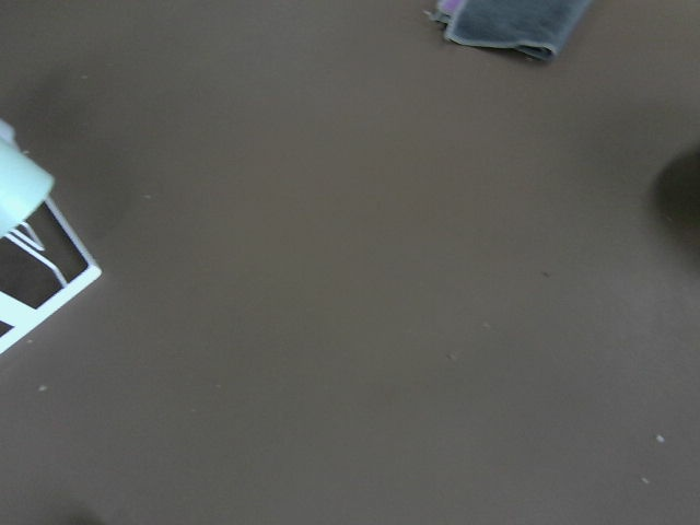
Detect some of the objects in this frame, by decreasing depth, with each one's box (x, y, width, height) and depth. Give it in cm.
1. gray cloth: [433, 0, 159, 60]; 46.5 cm
2. light green cup: [0, 140, 54, 97]; 35.3 cm

